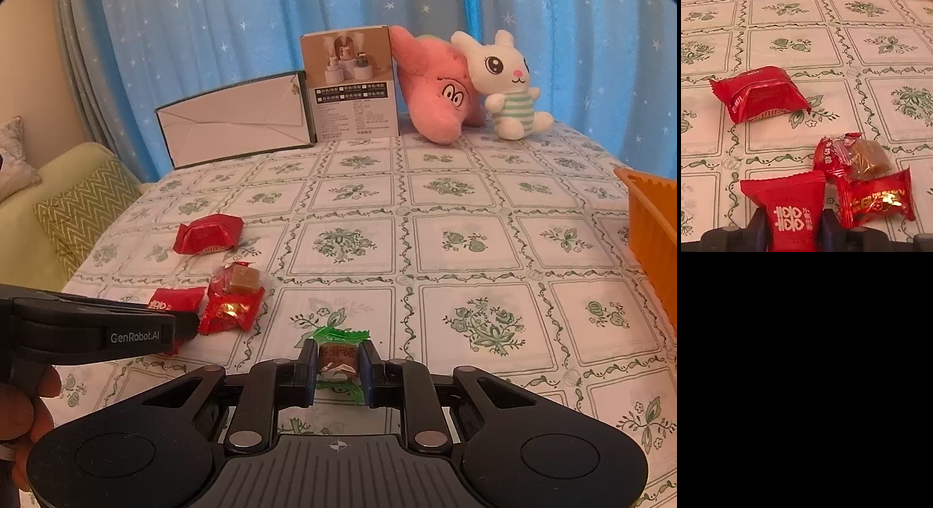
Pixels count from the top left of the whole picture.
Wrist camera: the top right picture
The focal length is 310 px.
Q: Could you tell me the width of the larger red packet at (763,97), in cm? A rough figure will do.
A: roughly 4 centimeters
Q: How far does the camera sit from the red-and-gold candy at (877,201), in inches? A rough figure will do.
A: roughly 7 inches
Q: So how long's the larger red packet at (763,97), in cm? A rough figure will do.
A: roughly 6 centimeters
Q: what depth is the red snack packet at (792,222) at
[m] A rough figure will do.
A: roughly 0.14 meters
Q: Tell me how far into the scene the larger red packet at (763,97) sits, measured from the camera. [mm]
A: roughly 216 millimeters
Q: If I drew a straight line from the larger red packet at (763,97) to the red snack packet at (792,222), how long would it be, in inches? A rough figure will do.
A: roughly 4 inches
